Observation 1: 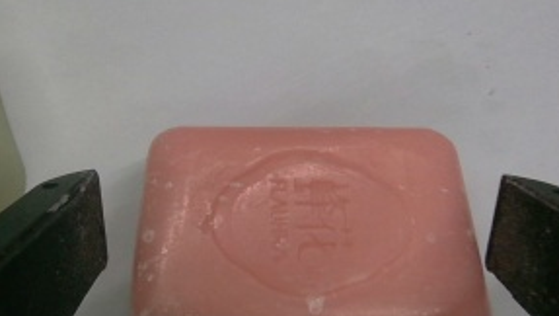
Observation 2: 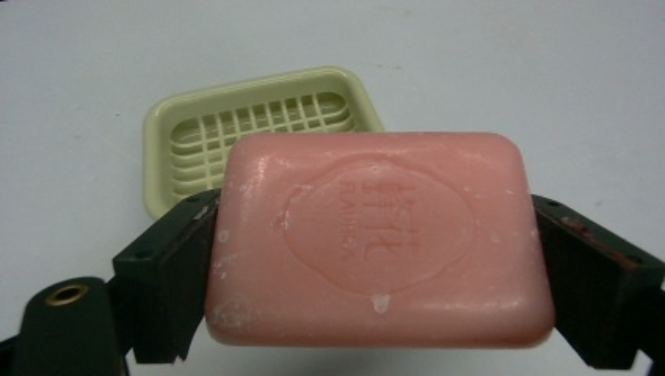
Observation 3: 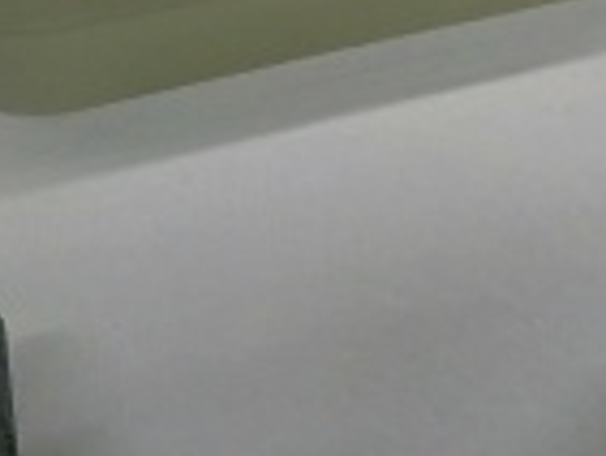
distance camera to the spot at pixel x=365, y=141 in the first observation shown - 4.0in
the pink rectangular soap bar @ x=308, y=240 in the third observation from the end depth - 3.5in
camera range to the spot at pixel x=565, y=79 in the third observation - 5.2in
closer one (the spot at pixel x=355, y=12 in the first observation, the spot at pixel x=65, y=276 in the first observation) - The spot at pixel x=65, y=276 in the first observation
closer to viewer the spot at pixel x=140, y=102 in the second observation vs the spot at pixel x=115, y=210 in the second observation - The spot at pixel x=115, y=210 in the second observation
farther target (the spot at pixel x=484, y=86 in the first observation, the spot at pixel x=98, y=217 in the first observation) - The spot at pixel x=484, y=86 in the first observation
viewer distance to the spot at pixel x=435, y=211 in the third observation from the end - 3.8in
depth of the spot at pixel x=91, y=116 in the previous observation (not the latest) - 8.7in
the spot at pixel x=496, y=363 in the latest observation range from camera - 4.3in
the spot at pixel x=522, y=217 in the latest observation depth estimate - 4.7in
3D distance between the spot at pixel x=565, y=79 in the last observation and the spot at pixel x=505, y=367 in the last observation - 1.8in
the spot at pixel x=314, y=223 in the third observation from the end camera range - 3.6in
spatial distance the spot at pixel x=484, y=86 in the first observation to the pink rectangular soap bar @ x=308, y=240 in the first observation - 3.8in
